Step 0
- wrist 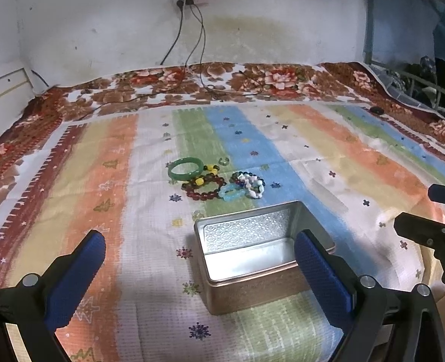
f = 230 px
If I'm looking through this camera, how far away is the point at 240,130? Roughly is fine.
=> 0.63 m.
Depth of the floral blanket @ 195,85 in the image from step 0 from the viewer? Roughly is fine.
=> 0.99 m.
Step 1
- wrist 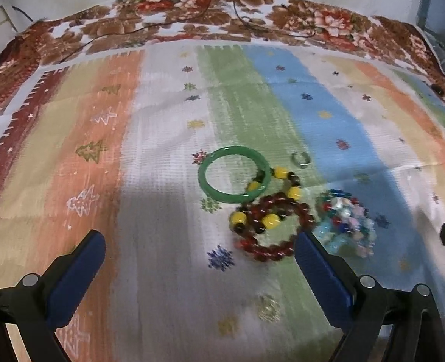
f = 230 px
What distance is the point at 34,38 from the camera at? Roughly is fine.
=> 0.50 m.
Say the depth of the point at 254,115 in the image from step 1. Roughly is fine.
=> 0.31 m.
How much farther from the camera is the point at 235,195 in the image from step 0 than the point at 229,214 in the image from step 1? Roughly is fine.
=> 0.19 m.
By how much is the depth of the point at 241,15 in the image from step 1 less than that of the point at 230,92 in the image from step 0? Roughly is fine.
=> 0.32 m.
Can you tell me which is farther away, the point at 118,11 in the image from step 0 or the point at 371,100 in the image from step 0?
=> The point at 371,100 in the image from step 0.
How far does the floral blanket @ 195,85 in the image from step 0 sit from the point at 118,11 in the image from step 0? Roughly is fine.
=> 0.59 m.
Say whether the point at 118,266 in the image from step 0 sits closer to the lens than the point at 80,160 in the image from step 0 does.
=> Yes.
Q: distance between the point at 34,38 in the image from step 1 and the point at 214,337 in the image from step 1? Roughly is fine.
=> 0.96 m.
